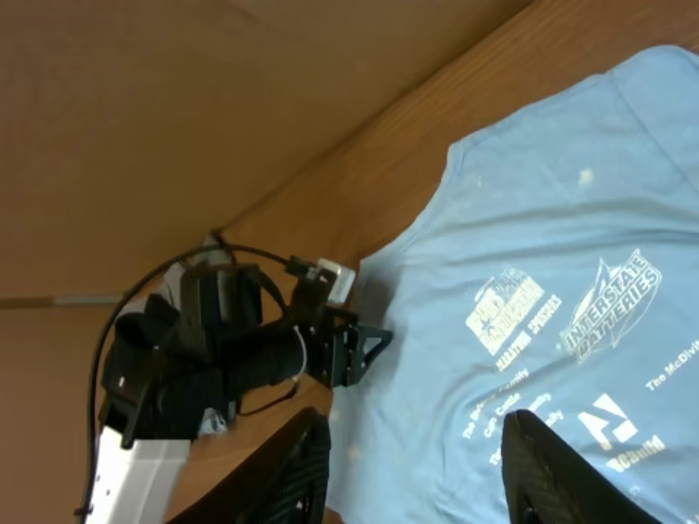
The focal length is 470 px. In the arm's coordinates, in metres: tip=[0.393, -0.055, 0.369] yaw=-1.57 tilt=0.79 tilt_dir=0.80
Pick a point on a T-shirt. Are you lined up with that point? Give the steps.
T-shirt: pixel (600, 293)
Spot straight below the gripper: (677, 335)
Offset right in the image ≈ -0.062 m
Offset up in the image ≈ 0.037 m
Image right, in the arm's axes = (cos(yaw), sin(yaw)) = (cos(-1.57), sin(-1.57)) = (0.001, -1.000)
Image up, in the arm's axes = (-sin(yaw), cos(yaw)) = (1.000, 0.001)
Move = offset right * image right + offset up * image up = -0.062 * (0.001, -1.000) + 0.037 * (1.000, 0.001) = (0.037, 0.062) m
Goal = tip + move = (0.393, -0.055) + (0.037, 0.062) = (0.430, 0.007) m
Distance to move = sqrt(0.037^2 + 0.062^2) = 0.072 m
Lined up (within 0.02 m)? 0.072 >= 0.02, so no
